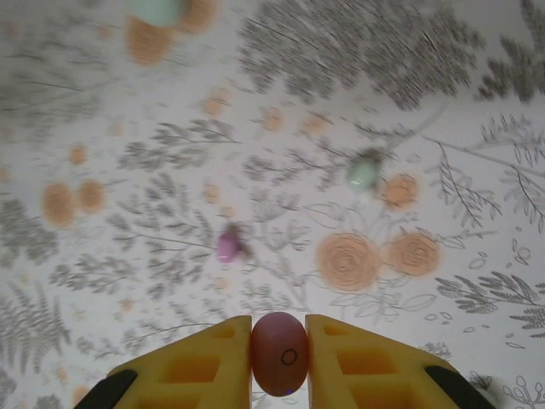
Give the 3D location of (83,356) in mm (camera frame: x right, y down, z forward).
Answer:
(-182, 144, 311)

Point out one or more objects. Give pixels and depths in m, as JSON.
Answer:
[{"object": "held earbud", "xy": [278, 353], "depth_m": 0.079}]

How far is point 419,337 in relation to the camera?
0.673ft

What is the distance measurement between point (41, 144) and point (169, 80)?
0.150m

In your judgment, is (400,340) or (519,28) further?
(400,340)

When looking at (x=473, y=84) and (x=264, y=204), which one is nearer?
(x=473, y=84)

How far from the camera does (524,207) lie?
17.9 centimetres

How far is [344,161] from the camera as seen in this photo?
209mm

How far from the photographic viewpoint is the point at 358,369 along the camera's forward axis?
0.237 ft

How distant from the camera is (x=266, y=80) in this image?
0.221 meters

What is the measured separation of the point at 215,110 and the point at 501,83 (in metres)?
0.175

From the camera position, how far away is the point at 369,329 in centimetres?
21.5

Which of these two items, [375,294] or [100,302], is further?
[100,302]

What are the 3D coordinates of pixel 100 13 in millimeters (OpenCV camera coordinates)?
(-139, -152, 261)

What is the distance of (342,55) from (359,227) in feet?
0.350

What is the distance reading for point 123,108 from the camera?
0.865 ft

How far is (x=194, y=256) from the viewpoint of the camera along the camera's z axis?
0.255 meters

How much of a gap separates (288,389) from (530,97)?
19.0 centimetres
